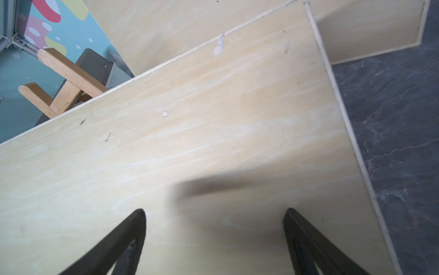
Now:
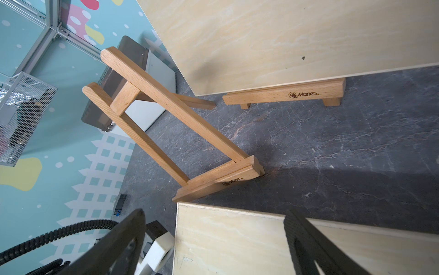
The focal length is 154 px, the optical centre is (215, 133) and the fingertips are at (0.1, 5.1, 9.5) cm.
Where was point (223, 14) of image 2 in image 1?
[165, 28]
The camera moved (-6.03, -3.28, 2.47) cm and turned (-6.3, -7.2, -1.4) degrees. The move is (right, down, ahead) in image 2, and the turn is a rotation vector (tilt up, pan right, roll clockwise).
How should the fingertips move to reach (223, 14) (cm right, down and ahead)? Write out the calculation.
In image 1: (165, 28)
Lens distortion: small
Without the rotation = (165, 28) rotated by (6.3, 7.2, 1.4) degrees = (185, 4)
Parallax in x = 185 - 223 = -38 px
Pixels from centre = 185 - 215 = -30 px
Depth = (focal length * move right - pixels from centre * move ahead) / parallax = (154 * (-6.03) - (-30) * 2.47) / (-38) = (-928.62 - (-74.1)) / (-38) = -854.52 / (-38) = 22.5 cm
Right of the camera: about 1.1 cm
Down from the camera: about -16.2 cm
From the fingertips = (right, down, depth) - fingertips = (1.1, -16.2, 22.5) - (0.1, 5.1, 9.5) = (1.0, -21.3, 13.0) cm
Is that point where the fingertips would close? no
